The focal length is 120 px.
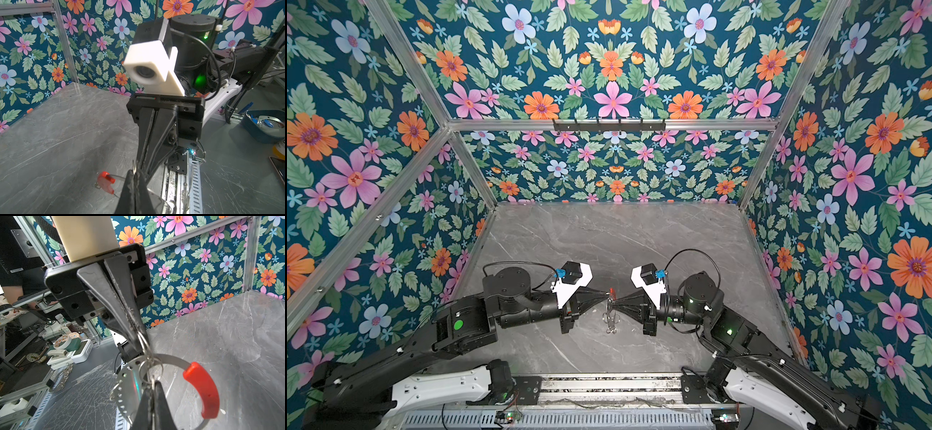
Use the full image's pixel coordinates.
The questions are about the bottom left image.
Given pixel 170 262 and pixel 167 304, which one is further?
pixel 167 304

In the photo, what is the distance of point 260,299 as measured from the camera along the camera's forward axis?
0.583 m

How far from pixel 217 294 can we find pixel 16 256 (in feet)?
3.646

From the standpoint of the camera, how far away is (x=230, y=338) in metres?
0.474

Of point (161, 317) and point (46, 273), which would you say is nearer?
point (46, 273)

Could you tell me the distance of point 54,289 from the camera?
4.70 inches

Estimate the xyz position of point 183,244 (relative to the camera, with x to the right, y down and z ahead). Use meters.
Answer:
(0.219, -0.389, 0.611)

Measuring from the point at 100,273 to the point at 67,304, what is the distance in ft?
0.167

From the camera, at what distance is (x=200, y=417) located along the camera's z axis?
32.5cm

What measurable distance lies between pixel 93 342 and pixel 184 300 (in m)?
0.655

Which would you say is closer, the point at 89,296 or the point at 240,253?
the point at 89,296

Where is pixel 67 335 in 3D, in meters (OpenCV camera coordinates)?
(-0.449, 0.072, 0.776)

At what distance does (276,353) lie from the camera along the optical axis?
0.365 meters

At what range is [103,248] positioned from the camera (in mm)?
136

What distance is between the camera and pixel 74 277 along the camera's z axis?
0.117 metres

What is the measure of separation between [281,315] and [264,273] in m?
0.273

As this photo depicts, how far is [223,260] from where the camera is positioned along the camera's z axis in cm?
65.4
